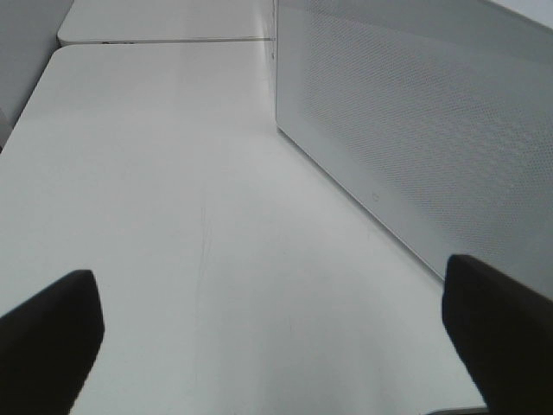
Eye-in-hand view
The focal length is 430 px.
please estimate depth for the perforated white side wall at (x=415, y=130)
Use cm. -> 33.7 cm.
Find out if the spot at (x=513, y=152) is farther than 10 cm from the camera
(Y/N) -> Y.
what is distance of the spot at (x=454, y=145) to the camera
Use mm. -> 310 mm.
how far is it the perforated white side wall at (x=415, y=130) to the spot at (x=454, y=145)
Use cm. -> 3.7 cm.
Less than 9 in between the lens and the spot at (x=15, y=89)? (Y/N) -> N.
